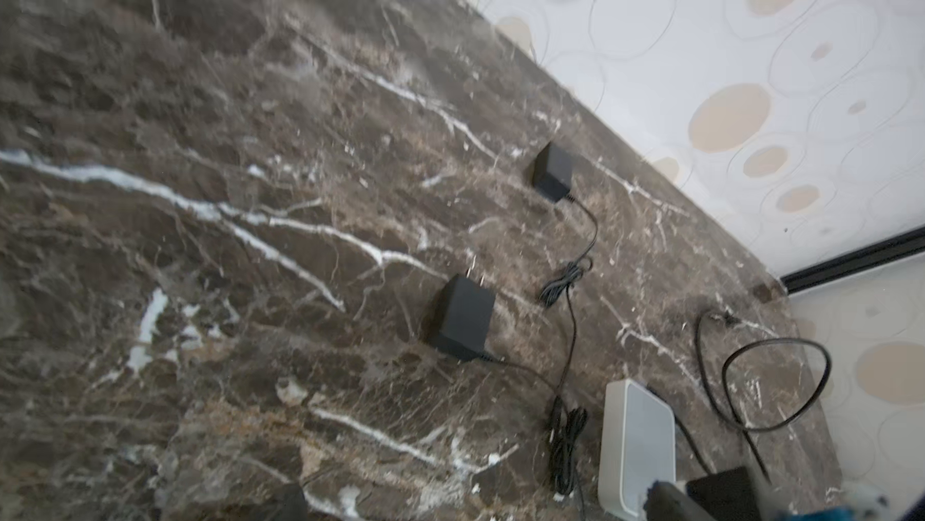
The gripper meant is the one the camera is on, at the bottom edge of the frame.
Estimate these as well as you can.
[request] left or right to line up w/ the white box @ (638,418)?
[reply] right
[request] What's the approach-axis offset to the white box from the fingertips in centimeters?
[reply] 16.8
